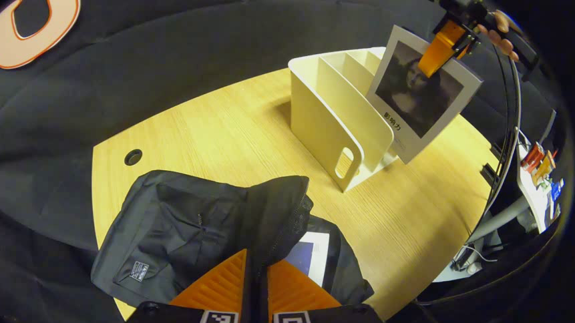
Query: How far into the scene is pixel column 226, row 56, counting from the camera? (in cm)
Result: 52.0
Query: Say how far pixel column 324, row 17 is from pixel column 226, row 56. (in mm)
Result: 360
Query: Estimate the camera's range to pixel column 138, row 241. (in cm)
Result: 24.4
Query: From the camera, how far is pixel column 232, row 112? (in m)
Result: 0.563
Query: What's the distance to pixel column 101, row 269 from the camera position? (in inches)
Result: 7.3
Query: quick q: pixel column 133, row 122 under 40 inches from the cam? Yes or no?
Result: Yes.
